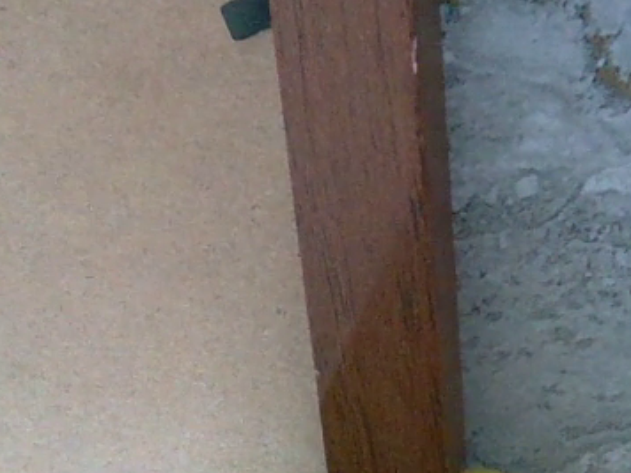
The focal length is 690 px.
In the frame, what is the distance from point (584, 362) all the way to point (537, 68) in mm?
38

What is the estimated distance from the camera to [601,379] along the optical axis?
0.281 ft

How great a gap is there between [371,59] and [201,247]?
0.128ft

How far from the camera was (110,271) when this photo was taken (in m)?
0.10

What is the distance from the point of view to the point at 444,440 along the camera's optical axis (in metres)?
0.08

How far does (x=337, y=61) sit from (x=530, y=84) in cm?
2.4

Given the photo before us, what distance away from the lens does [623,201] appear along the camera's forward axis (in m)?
0.08

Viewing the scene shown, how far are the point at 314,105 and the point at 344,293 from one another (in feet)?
0.07

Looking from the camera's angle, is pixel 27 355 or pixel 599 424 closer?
pixel 599 424

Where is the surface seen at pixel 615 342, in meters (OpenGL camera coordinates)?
(0.038, -0.013, -0.084)

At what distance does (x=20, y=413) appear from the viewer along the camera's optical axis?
0.11 m

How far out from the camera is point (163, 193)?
9.6 centimetres

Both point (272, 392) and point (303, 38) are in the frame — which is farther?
point (272, 392)

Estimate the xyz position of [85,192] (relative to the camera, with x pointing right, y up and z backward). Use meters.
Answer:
(-0.031, 0.006, -0.100)

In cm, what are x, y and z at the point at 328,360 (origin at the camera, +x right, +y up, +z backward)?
(0.2, -1.5, -8.1)

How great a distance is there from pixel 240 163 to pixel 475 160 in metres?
0.03

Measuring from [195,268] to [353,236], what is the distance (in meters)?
0.03

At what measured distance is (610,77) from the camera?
2.99 inches

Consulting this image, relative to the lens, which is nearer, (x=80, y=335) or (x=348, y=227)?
(x=348, y=227)

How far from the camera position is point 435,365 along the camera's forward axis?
75 millimetres

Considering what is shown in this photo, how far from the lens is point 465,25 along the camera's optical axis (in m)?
0.08
